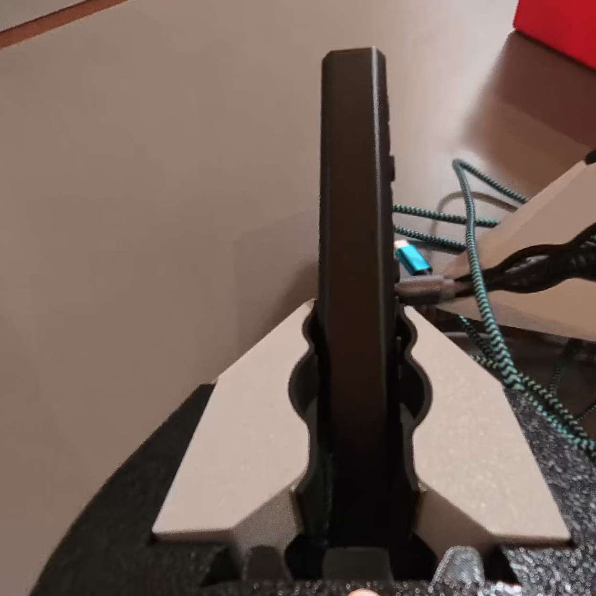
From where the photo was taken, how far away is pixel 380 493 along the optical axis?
0.098 m

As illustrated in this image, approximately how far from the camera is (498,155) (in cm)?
23.3

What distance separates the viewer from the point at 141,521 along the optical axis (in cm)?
6.5

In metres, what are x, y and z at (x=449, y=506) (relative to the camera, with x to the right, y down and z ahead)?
(0.027, 0.036, 0.059)

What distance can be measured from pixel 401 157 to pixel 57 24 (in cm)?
27.4

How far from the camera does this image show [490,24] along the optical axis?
12.24 inches

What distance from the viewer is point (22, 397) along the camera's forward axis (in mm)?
179

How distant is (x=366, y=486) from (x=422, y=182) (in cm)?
18.3

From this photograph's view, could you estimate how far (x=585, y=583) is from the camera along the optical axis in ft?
0.147

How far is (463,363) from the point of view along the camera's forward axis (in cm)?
9.4

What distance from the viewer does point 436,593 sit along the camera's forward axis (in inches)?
1.74

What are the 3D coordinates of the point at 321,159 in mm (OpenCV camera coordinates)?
(11, -46, 139)

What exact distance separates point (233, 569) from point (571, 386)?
162mm

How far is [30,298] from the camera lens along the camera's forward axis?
207mm

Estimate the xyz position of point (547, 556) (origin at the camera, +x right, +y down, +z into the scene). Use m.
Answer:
(0.039, 0.040, 0.049)
